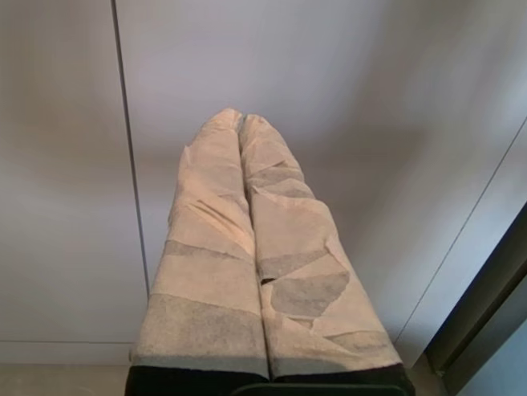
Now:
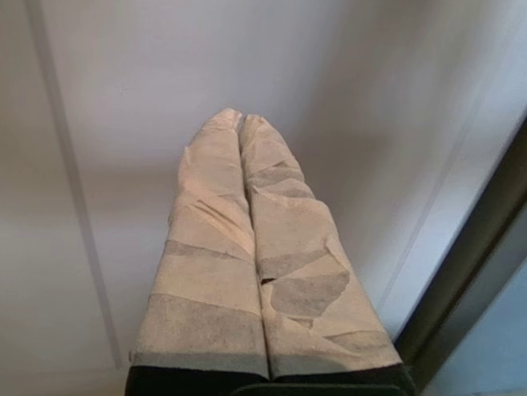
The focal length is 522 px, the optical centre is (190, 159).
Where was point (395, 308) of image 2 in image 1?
[432, 307]
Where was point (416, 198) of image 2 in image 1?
[464, 194]
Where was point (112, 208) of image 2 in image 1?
[162, 181]
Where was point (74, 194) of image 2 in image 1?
[127, 164]
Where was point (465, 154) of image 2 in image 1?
[518, 153]
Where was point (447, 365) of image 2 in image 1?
[482, 371]
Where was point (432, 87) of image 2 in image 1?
[489, 82]
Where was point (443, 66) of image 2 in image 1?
[502, 60]
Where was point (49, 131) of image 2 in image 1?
[109, 100]
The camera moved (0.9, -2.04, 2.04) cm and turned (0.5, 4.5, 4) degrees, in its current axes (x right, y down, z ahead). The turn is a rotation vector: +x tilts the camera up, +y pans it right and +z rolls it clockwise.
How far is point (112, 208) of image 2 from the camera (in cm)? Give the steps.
Match in image 1: (162, 181)
Lens distortion: small
Corrected for the turn = (162, 181) rotated by (-0.5, -4.5, -4) degrees = (122, 189)
Shift in y = 189 − 208 = -19 px
Pixels from centre = 189 − 159 = 30 px
Depth = (focal length × move down − pixels from centre × move ahead) / shift = (522 × (-2.04) − 30 × 2.04) / (-19) = (-1064.88 − 61.2) / (-19) = -1126.08 / (-19) = 59.3 cm
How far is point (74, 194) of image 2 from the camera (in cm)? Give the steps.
Match in image 1: (127, 164)
Lens distortion: small
Corrected for the turn = (127, 164) rotated by (-0.5, -4.5, -4) degrees = (86, 175)
Shift in y = 175 − 194 = -19 px
Pixels from centre = 175 − 159 = 16 px
Depth = (focal length × move down − pixels from centre × move ahead) / shift = (522 × (-2.04) − 16 × 2.04) / (-19) = (-1064.88 − 32.64) / (-19) = -1097.52 / (-19) = 57.8 cm
